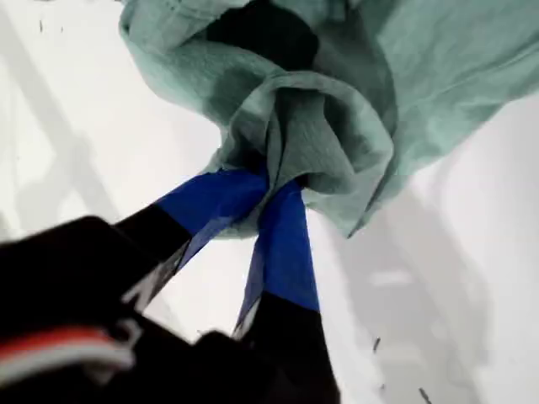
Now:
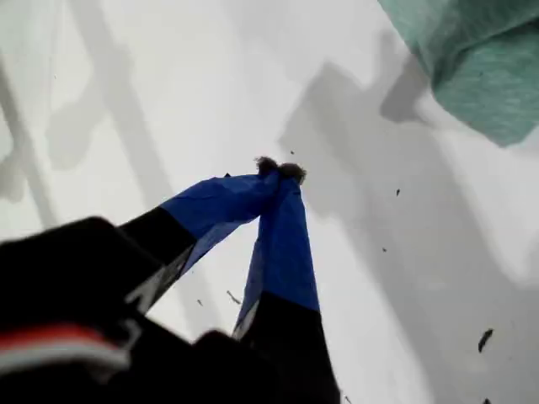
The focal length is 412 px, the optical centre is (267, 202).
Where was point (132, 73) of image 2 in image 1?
[92, 158]
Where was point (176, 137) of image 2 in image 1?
[137, 207]
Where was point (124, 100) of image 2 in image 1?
[87, 179]
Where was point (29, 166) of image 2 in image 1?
[2, 234]
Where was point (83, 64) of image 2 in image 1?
[45, 149]
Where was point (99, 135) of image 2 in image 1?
[67, 207]
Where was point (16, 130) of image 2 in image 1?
out of view
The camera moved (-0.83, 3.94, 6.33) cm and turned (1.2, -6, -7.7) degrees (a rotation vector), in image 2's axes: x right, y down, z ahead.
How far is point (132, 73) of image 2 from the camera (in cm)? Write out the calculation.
Same point in image 1: (92, 158)
Lens distortion: small
Corrected for the turn = (92, 158) rotated by (-1.2, 6, 7.7) degrees = (148, 149)
Shift in y = 149 - 73 = 76 px
Pixels from centre = 149 - 202 = -53 px
Depth = (focal length * move down - pixels from centre * move ahead) / shift = (412 * 3.94 - (-53) * 6.33) / 76 = (1623.28 - (-335.49)) / 76 = 1958.77 / 76 = 25.8 cm
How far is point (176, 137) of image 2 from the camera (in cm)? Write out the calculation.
Same point in image 1: (137, 207)
Lens distortion: small
Corrected for the turn = (137, 207) rotated by (-1.2, 6, 7.7) degrees = (183, 201)
Shift in y = 201 - 137 = 64 px
Pixels from centre = 201 - 202 = -1 px
Depth = (focal length * move down - pixels from centre * move ahead) / shift = (412 * 3.94 - (-1) * 6.33) / 64 = (1623.28 - (-6.33)) / 64 = 1629.61 / 64 = 25.5 cm
